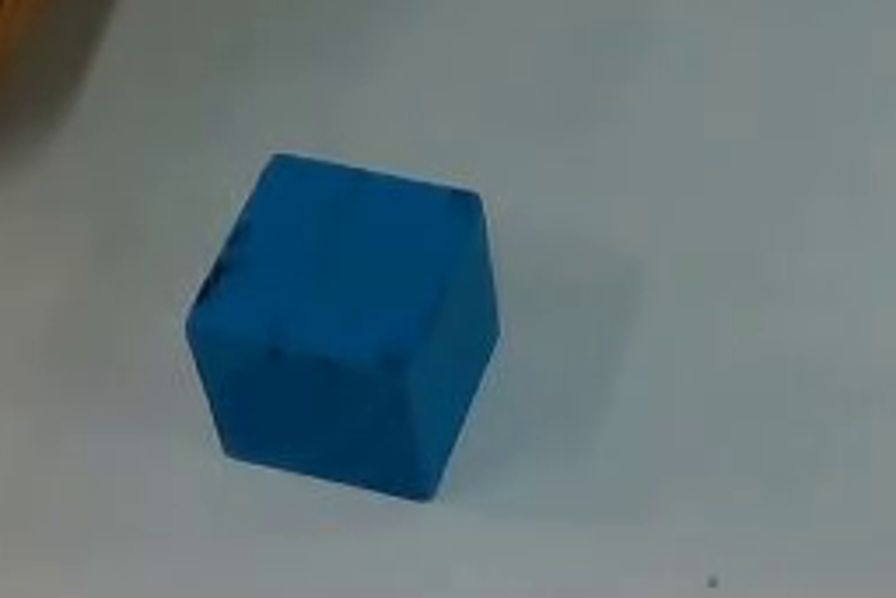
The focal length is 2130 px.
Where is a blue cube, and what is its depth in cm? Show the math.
Location: (344, 309)
Edge pixels: (310, 472), (378, 176)
Size in the image = √((378 - 310)² + (472 - 176)²) = 304 px
Actual size ≈ 6.6 cm
Depth = focal length × actual size / size in the image = 2130 × 6.6 / 304 = 46.2 cm
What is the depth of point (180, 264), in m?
0.51
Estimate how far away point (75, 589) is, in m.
0.45
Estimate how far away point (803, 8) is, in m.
0.55
